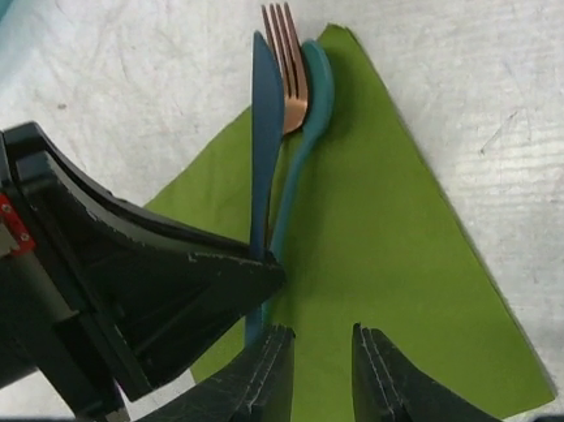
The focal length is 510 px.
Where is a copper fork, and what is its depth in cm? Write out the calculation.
Position in the image: (280, 30)
Edges: (277, 4), (298, 127)
Size in pixels = √((298 - 277)² + (127 - 4)²) = 125 px
Actual size ≈ 5.9 cm
Distance = focal length × actual size / size in pixels = 510 × 5.9 / 125 = 24.1 cm
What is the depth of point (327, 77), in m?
0.241
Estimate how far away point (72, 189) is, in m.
0.160
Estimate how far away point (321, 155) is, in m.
0.262
